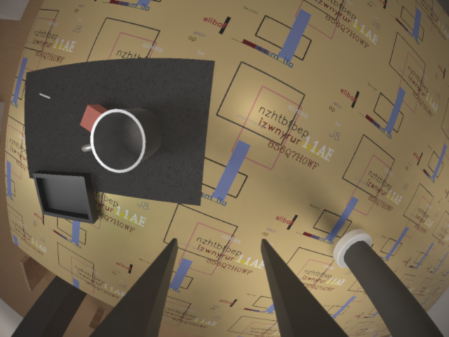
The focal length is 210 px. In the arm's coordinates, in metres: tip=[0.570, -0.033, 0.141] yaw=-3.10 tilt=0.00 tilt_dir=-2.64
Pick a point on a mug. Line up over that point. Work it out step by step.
Mug: at (125, 138)
Going straight down, the gripper lands at: (219, 178)
Offset right in the image ≈ -0.143 m
Offset up in the image ≈ 0.062 m
Image right, in the arm's axes = (cos(yaw), sin(yaw)) = (cos(-3.10), sin(-3.10)) = (-0.999, -0.042)
Image up, in the arm's axes = (-sin(yaw), cos(yaw)) = (0.042, -0.999)
Move = offset right × image right + offset up × image up = -0.143 × (-0.999, -0.042) + 0.062 × (0.042, -0.999) = (0.145, -0.056) m
Goal = tip + move = (0.570, -0.033) + (0.145, -0.056) = (0.715, -0.089) m
Length of the move = √(0.145² + (-0.056)²) = 0.155 m
Lined up to begin with (within 0.02 m)? 0.155 ≥ 0.02, so no
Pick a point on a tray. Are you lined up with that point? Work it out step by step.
Tray: at (66, 195)
Going straight down, the gripper lands at: (219, 178)
Offset right in the image ≈ -0.292 m
Offset up in the image ≈ -0.039 m
Image right, in the arm's axes = (cos(yaw), sin(yaw)) = (cos(-3.10), sin(-3.10)) = (-0.999, -0.042)
Image up, in the arm's axes = (-sin(yaw), cos(yaw)) = (0.042, -0.999)
Move = offset right × image right + offset up × image up = -0.292 × (-0.999, -0.042) + (-0.039) × (0.042, -0.999) = (0.290, 0.051) m
Goal = tip + move = (0.570, -0.033) + (0.290, 0.051) = (0.860, 0.018) m
Length of the move = √(0.290² + 0.051²) = 0.294 m
Lined up (within 0.02 m)? 0.294 ≥ 0.02, so no
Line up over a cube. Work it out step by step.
Cube: at (92, 116)
Going straight down, the gripper lands at: (219, 178)
Offset right in the image ≈ -0.182 m
Offset up in the image ≈ 0.101 m
Image right, in the arm's axes = (cos(yaw), sin(yaw)) = (cos(-3.10), sin(-3.10)) = (-0.999, -0.042)
Image up, in the arm's axes = (-sin(yaw), cos(yaw)) = (0.042, -0.999)
Move = offset right × image right + offset up × image up = -0.182 × (-0.999, -0.042) + 0.101 × (0.042, -0.999) = (0.186, -0.093) m
Goal = tip + move = (0.570, -0.033) + (0.186, -0.093) = (0.756, -0.126) m
Length of the move = √(0.186² + (-0.093)²) = 0.208 m
Lined up to begin with (within 0.02 m)? 0.208 ≥ 0.02, so no
